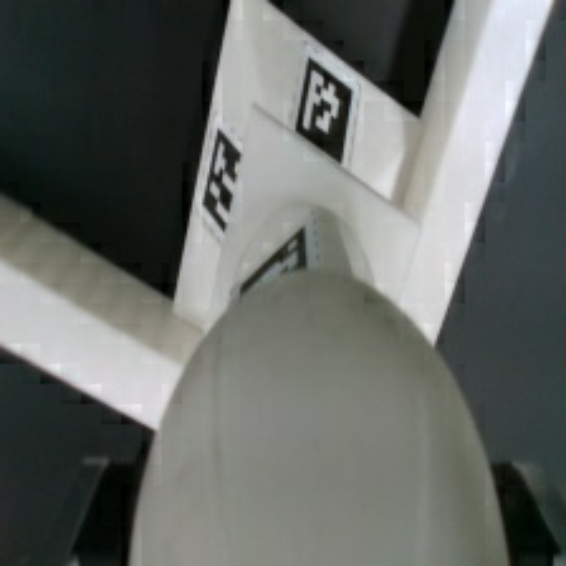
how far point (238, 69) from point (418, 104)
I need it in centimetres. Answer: 7.9 centimeters
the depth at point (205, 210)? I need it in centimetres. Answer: 16.9 centimeters
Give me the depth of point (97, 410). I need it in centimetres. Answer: 19.7 centimeters
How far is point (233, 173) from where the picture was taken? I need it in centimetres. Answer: 16.1 centimeters
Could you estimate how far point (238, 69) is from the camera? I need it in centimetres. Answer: 15.7 centimeters
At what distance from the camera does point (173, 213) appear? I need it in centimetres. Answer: 18.0 centimeters
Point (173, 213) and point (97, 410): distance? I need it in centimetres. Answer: 7.0 centimeters
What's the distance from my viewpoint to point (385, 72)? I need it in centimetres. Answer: 17.3 centimeters
